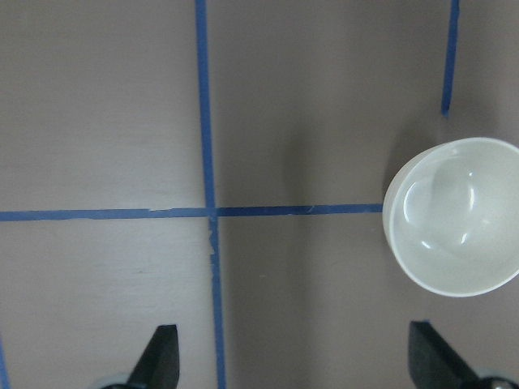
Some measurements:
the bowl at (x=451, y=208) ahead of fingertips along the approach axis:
24.7 cm
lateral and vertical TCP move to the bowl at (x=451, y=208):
18.8 cm to the right and 1.6 cm up
